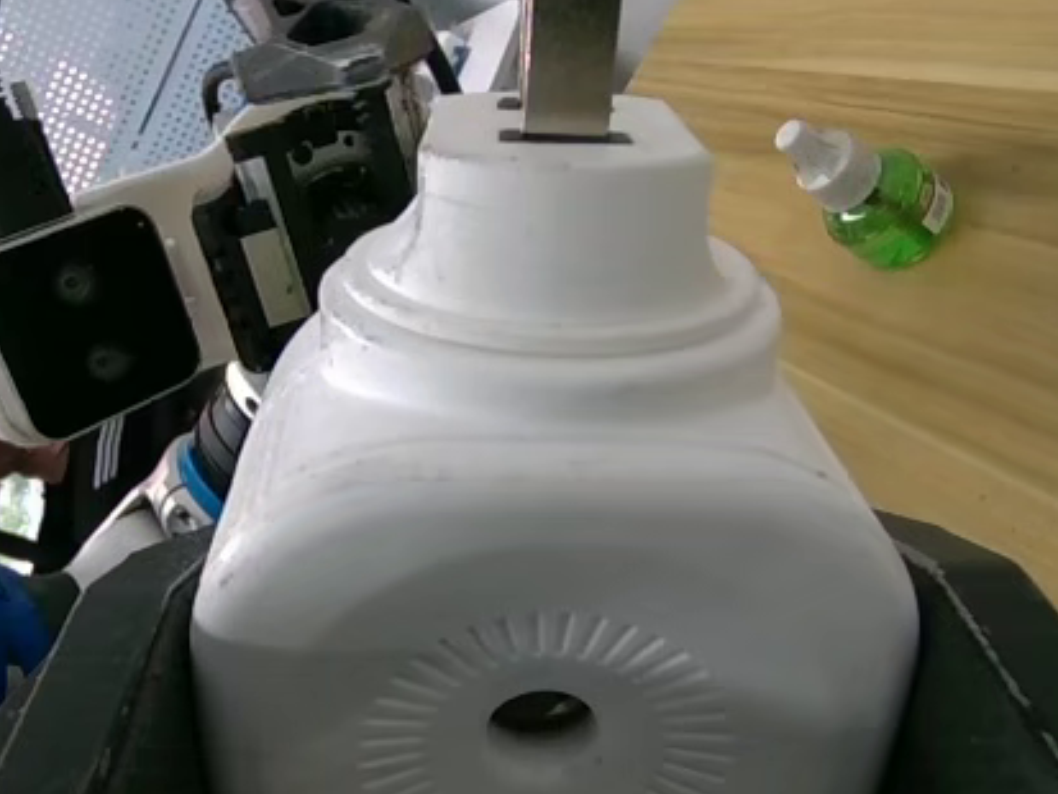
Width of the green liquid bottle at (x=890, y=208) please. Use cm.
About 3.6cm
